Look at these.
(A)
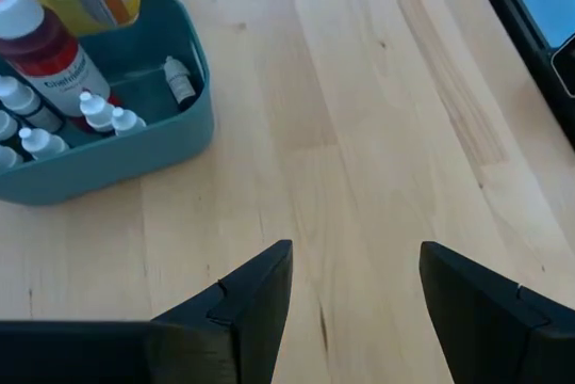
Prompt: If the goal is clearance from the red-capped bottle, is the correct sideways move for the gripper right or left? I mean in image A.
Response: right

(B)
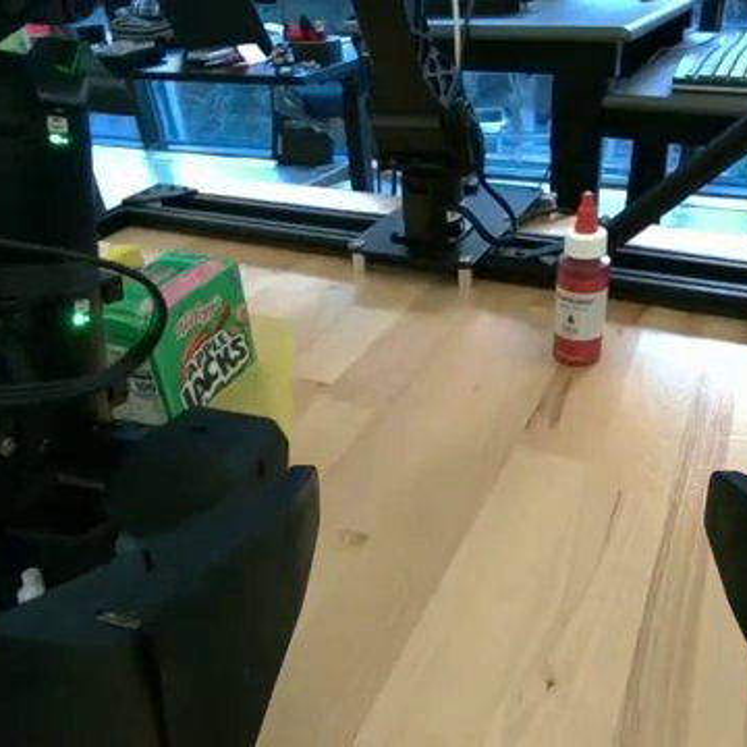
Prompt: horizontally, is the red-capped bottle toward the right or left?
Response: right

